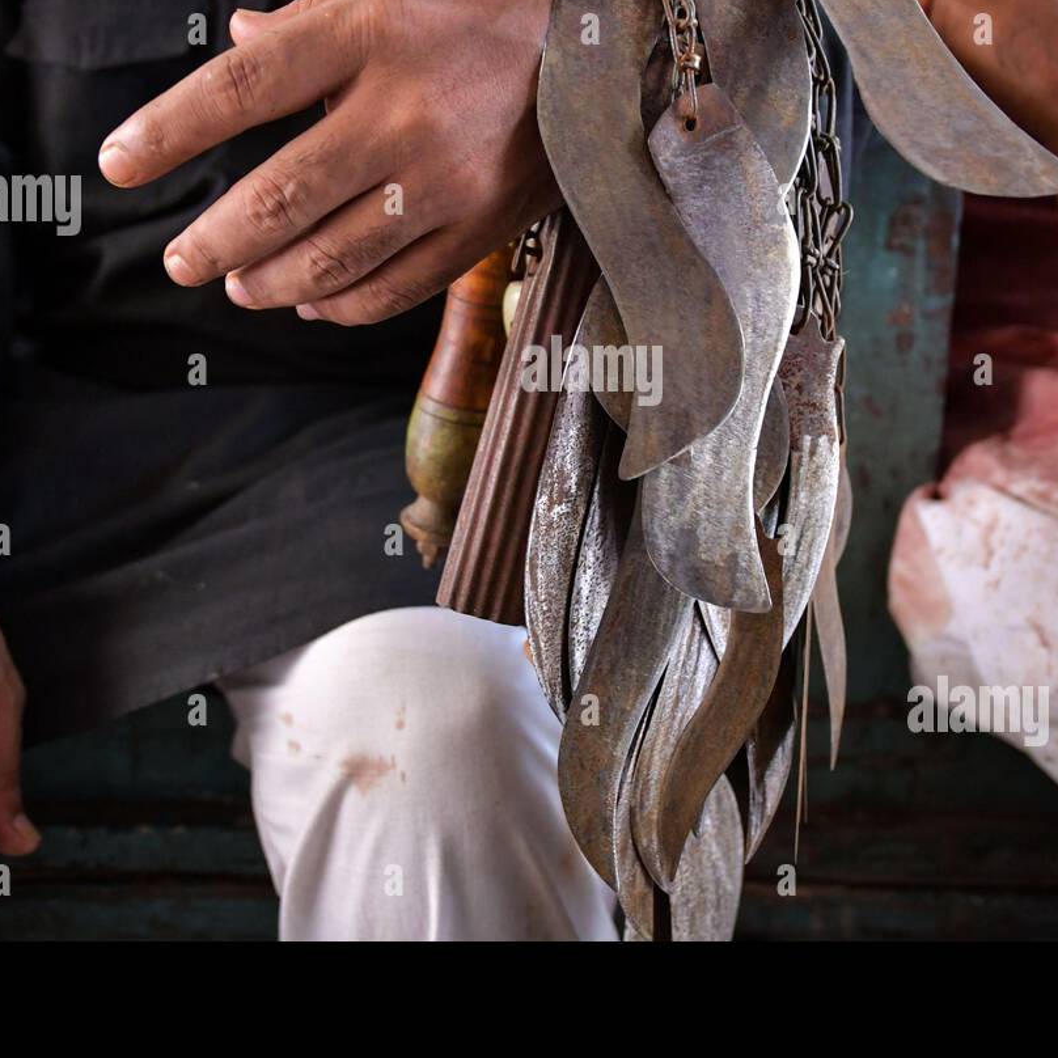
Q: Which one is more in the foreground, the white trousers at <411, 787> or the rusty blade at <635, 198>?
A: The rusty blade
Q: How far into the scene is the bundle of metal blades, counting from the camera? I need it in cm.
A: 66.1 cm
